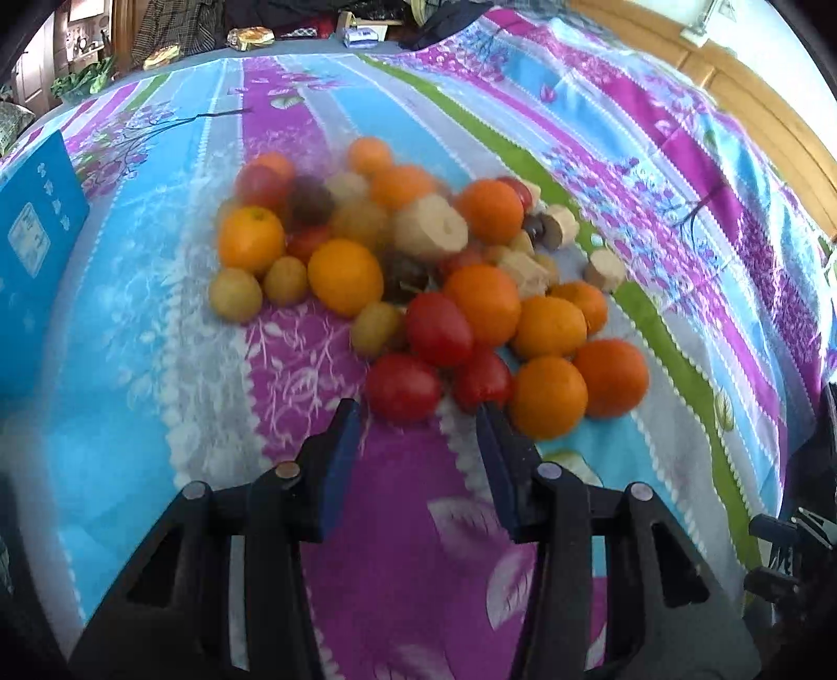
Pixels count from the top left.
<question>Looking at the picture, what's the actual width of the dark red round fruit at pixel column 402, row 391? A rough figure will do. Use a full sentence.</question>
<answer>In reality, the dark red round fruit at pixel column 402, row 391 is 29 millimetres wide.</answer>
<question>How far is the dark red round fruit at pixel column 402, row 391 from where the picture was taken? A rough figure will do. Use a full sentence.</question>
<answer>Relative to the camera, the dark red round fruit at pixel column 402, row 391 sits at a depth of 116 millimetres.</answer>
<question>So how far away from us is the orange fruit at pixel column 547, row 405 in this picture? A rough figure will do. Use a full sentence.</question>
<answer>The orange fruit at pixel column 547, row 405 lies at roughly 123 millimetres from the camera.</answer>
